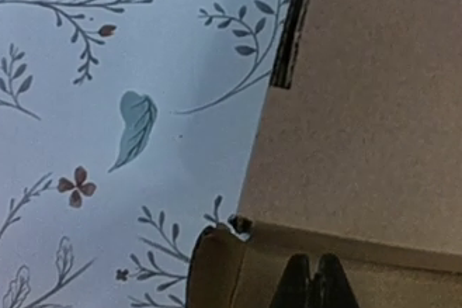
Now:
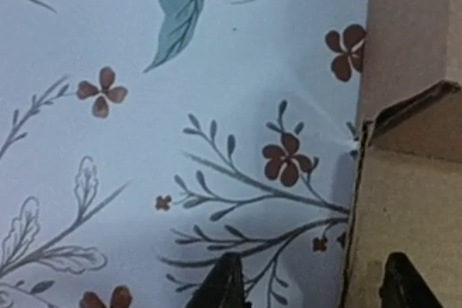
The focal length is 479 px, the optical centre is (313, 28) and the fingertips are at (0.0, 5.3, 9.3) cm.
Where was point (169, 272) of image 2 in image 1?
out of view
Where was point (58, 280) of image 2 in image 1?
out of view
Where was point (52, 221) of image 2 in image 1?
[39, 284]
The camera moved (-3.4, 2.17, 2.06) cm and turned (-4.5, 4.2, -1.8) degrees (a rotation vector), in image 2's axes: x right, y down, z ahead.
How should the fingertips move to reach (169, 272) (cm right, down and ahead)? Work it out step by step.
Same point in image 1: out of view, so can't triangulate
Estimated depth: about 9.8 cm
Right of the camera: about -3.3 cm
Down from the camera: about 5.6 cm
From the fingertips = (right, down, depth) - fingertips = (-3.3, 5.6, 9.8) - (0.0, 5.3, 9.3) = (-3.3, 0.3, 0.5) cm
Between the fingers? maybe
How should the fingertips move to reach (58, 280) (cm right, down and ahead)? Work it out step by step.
Same point in image 1: out of view, so can't triangulate
Estimated depth: about 9.0 cm
Right of the camera: about -6.0 cm
Down from the camera: about 5.9 cm
From the fingertips = (right, down, depth) - fingertips = (-6.0, 5.9, 9.0) - (0.0, 5.3, 9.3) = (-6.0, 0.6, -0.3) cm
Between the fingers? no
